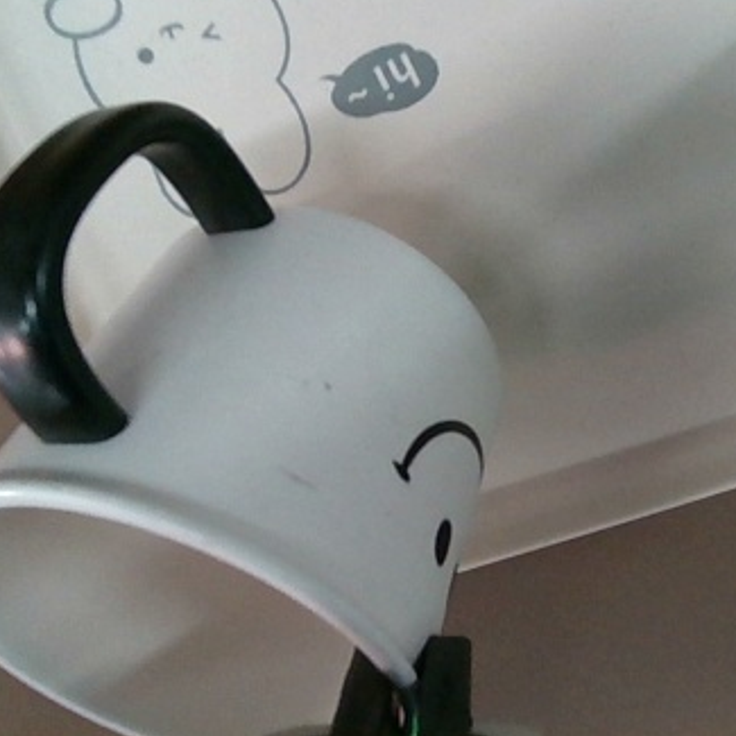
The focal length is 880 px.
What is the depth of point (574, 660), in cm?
29.5
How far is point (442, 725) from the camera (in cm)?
12.8
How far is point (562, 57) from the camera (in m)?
0.227
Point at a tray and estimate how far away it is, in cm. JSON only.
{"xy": [499, 30], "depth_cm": 22.3}
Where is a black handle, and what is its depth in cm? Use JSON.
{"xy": [21, 329], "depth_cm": 11.5}
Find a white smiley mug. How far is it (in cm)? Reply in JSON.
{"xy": [227, 503], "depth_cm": 12.2}
